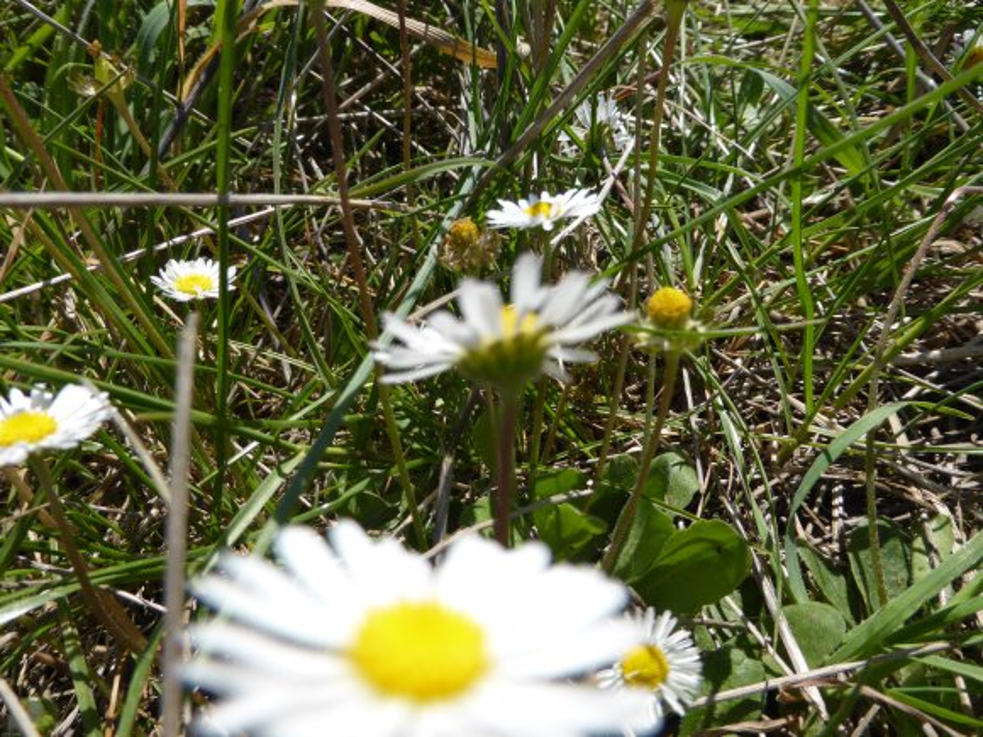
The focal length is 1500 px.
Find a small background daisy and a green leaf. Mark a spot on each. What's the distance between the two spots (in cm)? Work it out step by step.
Small background daisy: at (192, 280), depth ≈ 29.1 cm
Green leaf: at (816, 476), depth ≈ 23.0 cm
Offset in the image plane ≈ 11.3 cm
Depth offset = 29.1 − 23.0 = 6.1 cm
Distance = √(offset in the image plane² + depth offset²) = √(11.3² + 6.1²) = 12.8 cm
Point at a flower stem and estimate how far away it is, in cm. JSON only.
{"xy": [644, 465], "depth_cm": 21.3}
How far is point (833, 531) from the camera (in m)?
0.254
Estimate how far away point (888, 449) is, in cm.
25.9
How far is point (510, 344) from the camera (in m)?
0.170
